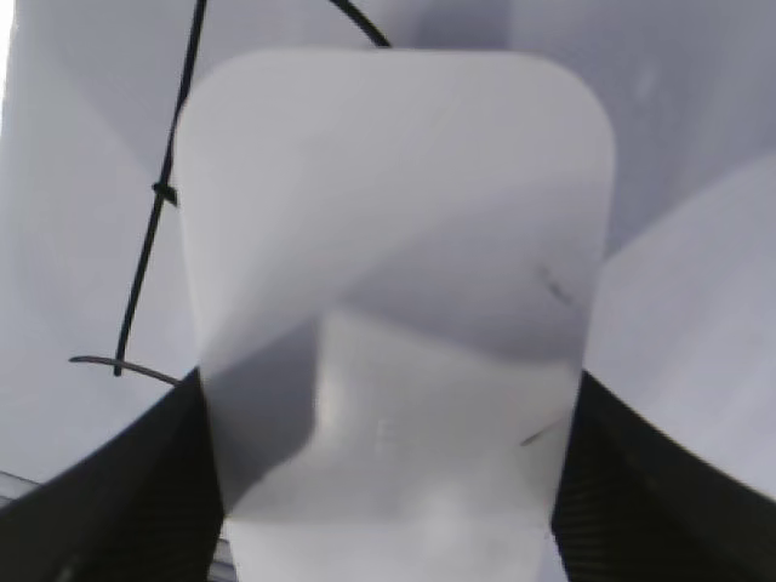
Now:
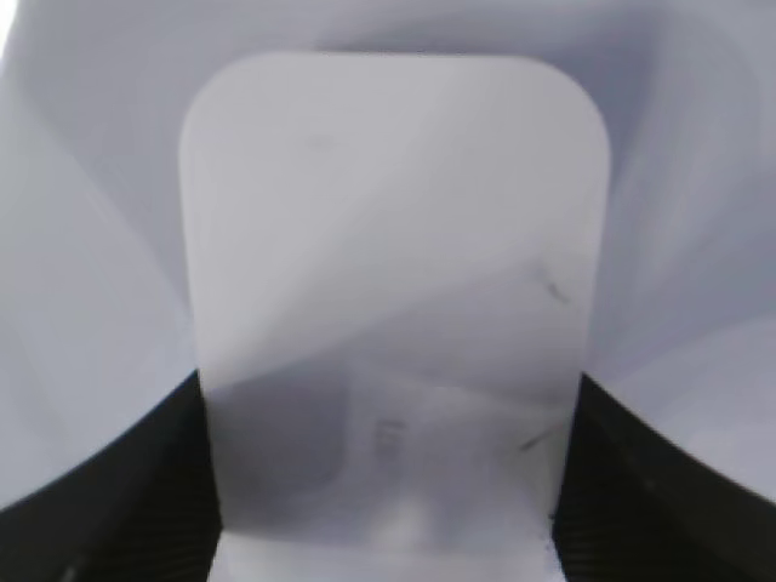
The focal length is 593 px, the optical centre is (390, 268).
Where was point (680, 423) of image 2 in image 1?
[678, 212]
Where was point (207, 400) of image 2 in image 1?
on the gripper
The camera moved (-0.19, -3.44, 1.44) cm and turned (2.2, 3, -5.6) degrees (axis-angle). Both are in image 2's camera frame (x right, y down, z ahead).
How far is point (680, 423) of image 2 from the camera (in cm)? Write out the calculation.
Match in image 1: (678, 212)
Lens distortion: small
With the camera's turn undone = (678, 212) rotated by (-2.2, -3, 5.6) degrees = (643, 262)
Parallax in y = 262 - 423 = -161 px
Pixels from centre = 262 - 268 = -6 px
Depth = (focal length * move down - pixels from centre * move ahead) / parallax = (593 * (-3.44) - (-6) * 1.44) / (-161) = (-2039.92 - (-8.64)) / (-161) = -2031.28 / (-161) = 12.6 cm
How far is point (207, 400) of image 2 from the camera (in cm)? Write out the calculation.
Match in image 1: it moves with the camera, so can't triangulate
Depth by eye ~ 9.7 cm
